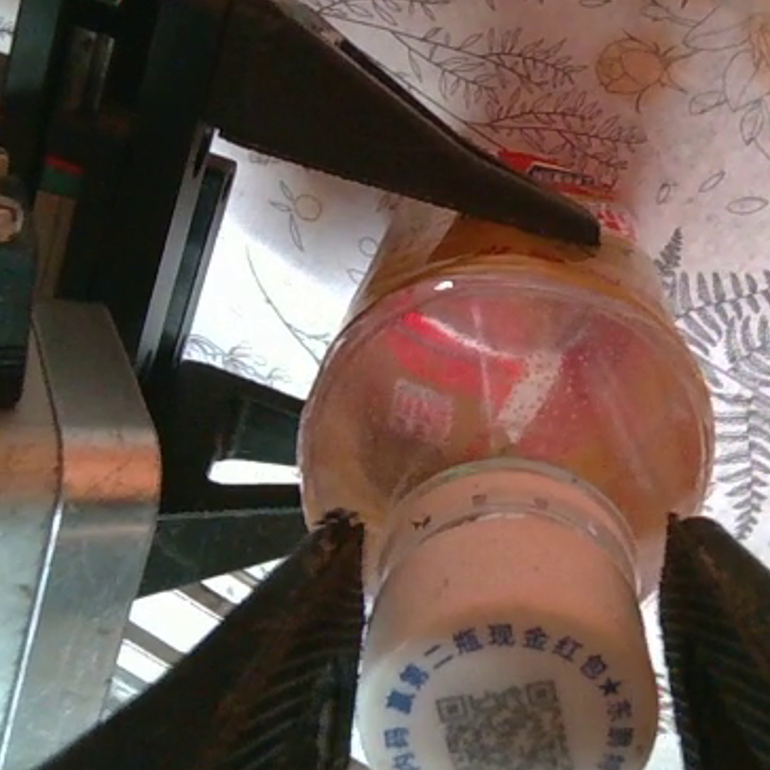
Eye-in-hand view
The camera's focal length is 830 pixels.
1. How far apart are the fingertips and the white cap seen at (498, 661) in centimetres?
1.8cm
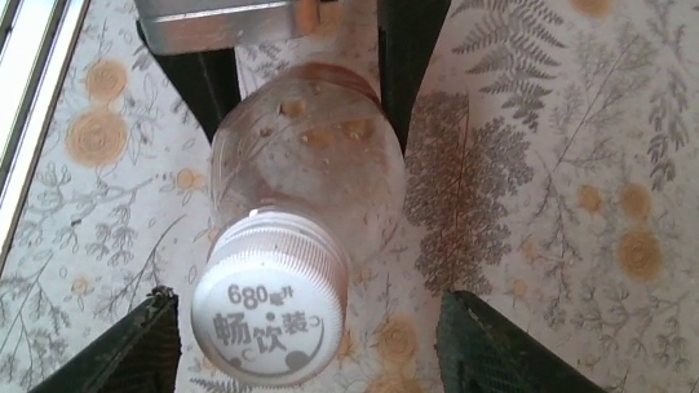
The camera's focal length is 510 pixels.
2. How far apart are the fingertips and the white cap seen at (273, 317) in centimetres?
0.7cm
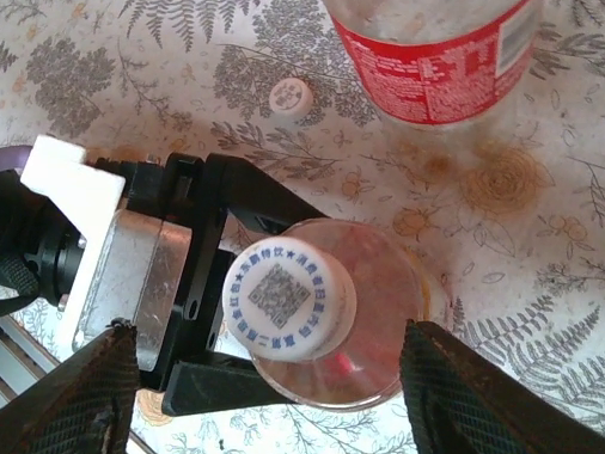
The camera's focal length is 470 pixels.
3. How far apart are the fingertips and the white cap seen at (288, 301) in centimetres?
1.6cm
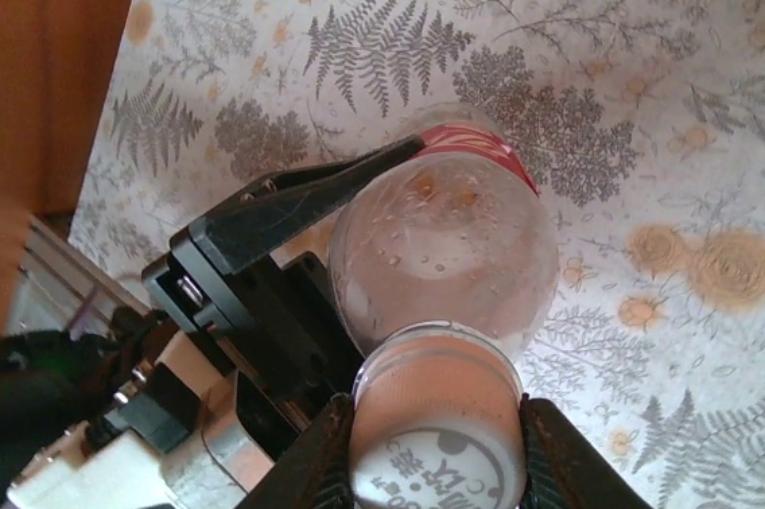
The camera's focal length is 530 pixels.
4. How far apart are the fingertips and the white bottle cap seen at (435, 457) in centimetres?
1.1cm
